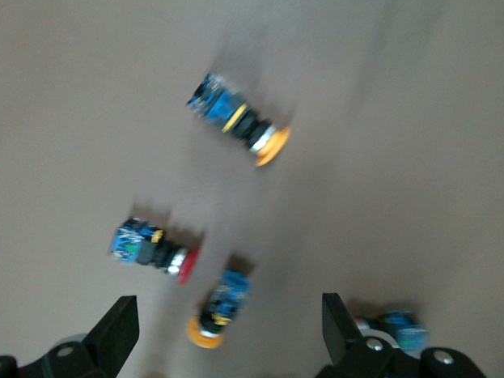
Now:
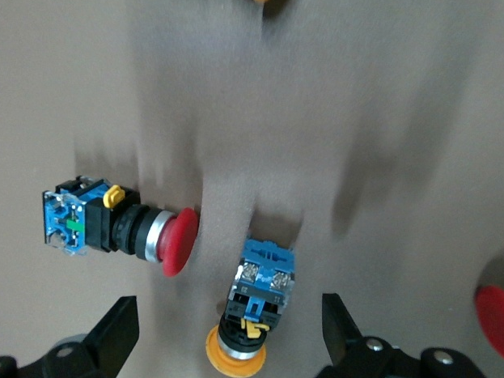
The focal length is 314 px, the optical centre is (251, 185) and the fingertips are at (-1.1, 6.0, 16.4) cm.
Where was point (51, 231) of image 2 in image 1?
[113, 248]
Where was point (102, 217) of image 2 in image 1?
[150, 247]
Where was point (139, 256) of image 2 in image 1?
[166, 272]
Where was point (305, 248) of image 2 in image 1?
[257, 280]
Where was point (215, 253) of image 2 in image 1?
[205, 275]
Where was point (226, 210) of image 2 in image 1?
[216, 251]
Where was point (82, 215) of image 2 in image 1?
[138, 244]
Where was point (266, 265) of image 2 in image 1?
[234, 286]
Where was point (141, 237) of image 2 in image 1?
[170, 262]
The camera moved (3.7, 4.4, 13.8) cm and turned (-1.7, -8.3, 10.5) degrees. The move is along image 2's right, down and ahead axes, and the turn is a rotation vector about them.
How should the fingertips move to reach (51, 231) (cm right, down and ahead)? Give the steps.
Same point in image 1: (113, 248)
Lens distortion: small
Corrected for the turn = (113, 248) rotated by (1.7, 8.3, -10.5) degrees = (177, 254)
Disparity in x = 177 - 51 = 126 px
Pixels from centre = 177 - 251 = -74 px
Depth = (focal length · move right - pixels from centre · move ahead) / disparity = (314 · 3.7 - (-74) · 13.8) / 126 = (1161.8 - (-1021.2)) / 126 = 2183 / 126 = 17.3 cm
Right of the camera = (x - centre x) · depth / focal length = (51 - 251) · 17.3 / 314 = -11.0 cm
Down from the camera = (y - centre y) · depth / focal length = (231 - 185) · 17.3 / 314 = 2.5 cm
Offset = (right, down, depth) - fingertips = (-11.0, 2.5, 17.3) - (-1.1, 6.0, 16.4) = (-9.9, -3.5, 0.9) cm
Between the fingers? no
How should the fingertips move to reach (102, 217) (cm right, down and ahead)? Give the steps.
Same point in image 1: (150, 247)
Lens distortion: small
Corrected for the turn = (150, 247) rotated by (1.7, 8.3, -10.5) degrees = (210, 248)
Disparity in x = 210 - 102 = 108 px
Pixels from centre = 210 - 251 = -41 px
Depth = (focal length · move right - pixels from centre · move ahead) / disparity = (314 · 3.7 - (-41) · 13.8) / 108 = (1161.8 - (-565.8)) / 108 = 1727.6 / 108 = 16.0 cm
Right of the camera = (x - centre x) · depth / focal length = (102 - 251) · 16.0 / 314 = -7.6 cm
Down from the camera = (y - centre y) · depth / focal length = (217 - 185) · 16.0 / 314 = 1.6 cm
Offset = (right, down, depth) - fingertips = (-7.6, 1.6, 16.0) - (-1.1, 6.0, 16.4) = (-6.5, -4.4, -0.4) cm
Between the fingers? no
